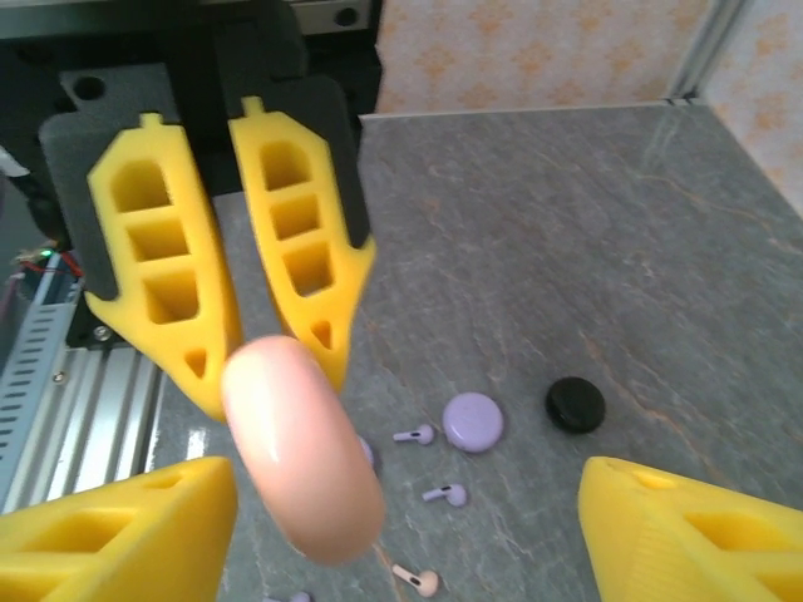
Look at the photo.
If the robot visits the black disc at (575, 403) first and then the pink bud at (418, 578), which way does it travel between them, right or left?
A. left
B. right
A
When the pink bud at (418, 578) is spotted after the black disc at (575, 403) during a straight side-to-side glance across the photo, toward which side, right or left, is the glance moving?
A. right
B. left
B
